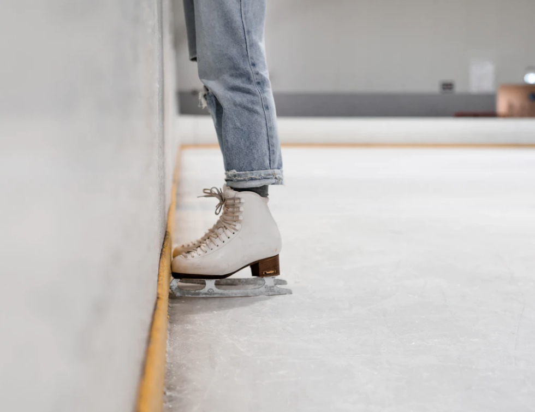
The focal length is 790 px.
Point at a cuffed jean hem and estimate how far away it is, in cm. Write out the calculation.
Location: (253, 178)
Opposite edges: (225, 180), (283, 177)
Apparent span = √((283 - 225)² + (180 - 177)²) = 58 px
Actual span ≈ 13.0 cm
Distance = focal length × actual span / apparent span = 790 × 13.0 / 58 = 177.1 cm
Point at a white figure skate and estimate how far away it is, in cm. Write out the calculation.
Location: (232, 251)
Opposite edges: (195, 295), (267, 199)
Apparent span = √((267 - 195)² + (295 - 199)²) = 120 px
Actual span ≈ 27.3 cm
Distance = focal length × actual span / apparent span = 790 × 27.3 / 120 = 179.7 cm
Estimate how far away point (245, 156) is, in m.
1.76
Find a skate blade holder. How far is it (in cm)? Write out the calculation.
Location: (228, 288)
Opposite edges: (170, 289), (289, 289)
Apparent span = 289 - 170 = 119 px
Actual span ≈ 27.2 cm
Distance = focal length × actual span / apparent span = 790 × 27.2 / 119 = 180.6 cm
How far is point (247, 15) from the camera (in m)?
1.73
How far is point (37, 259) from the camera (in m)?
0.89
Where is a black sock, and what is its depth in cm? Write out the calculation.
Location: (254, 189)
Opposite edges: (230, 188), (267, 191)
Apparent span = √((267 - 230)² + (191 - 188)²) = 37 px
Actual span ≈ 8.5 cm
Distance = focal length × actual span / apparent span = 790 × 8.5 / 37 = 181.5 cm
